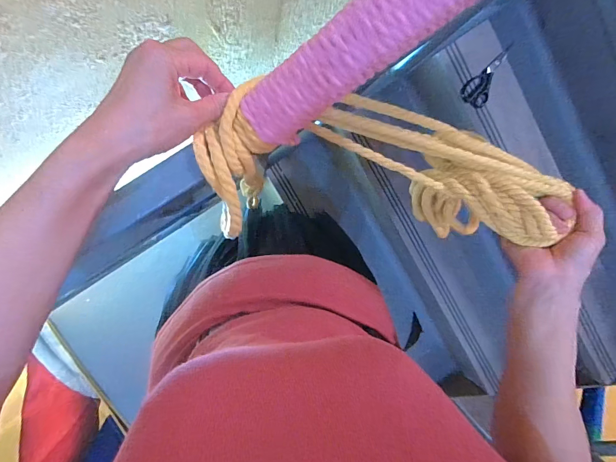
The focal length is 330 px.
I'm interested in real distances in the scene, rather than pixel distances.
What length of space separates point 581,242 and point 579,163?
675mm

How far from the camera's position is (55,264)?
0.791 ft

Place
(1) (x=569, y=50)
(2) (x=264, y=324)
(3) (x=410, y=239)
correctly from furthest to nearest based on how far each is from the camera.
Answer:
1. (3) (x=410, y=239)
2. (1) (x=569, y=50)
3. (2) (x=264, y=324)

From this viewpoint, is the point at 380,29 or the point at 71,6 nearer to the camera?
the point at 380,29

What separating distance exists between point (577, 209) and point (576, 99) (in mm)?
638

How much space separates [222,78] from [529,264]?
376 millimetres

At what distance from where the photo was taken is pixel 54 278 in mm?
245

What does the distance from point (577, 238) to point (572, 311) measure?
81 millimetres

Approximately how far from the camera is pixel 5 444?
895 mm

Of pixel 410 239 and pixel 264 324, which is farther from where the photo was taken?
pixel 410 239

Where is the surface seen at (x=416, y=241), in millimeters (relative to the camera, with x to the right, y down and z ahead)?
(360, 36, 1105)

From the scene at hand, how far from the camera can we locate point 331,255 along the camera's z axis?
0.988m

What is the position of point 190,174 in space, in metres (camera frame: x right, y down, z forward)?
(-0.120, -0.058, 0.340)

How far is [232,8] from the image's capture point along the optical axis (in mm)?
580

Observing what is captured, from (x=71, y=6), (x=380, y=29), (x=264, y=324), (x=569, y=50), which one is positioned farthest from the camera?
(x=569, y=50)

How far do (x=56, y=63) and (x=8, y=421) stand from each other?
100.9 centimetres

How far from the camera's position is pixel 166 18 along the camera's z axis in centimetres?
50.6

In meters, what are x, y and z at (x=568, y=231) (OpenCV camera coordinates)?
(0.289, 0.000, 0.370)

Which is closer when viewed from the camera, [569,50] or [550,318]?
[550,318]

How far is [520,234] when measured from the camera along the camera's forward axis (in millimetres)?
380

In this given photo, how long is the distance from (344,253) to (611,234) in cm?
73.3

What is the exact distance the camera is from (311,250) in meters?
0.994

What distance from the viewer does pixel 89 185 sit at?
0.244 meters
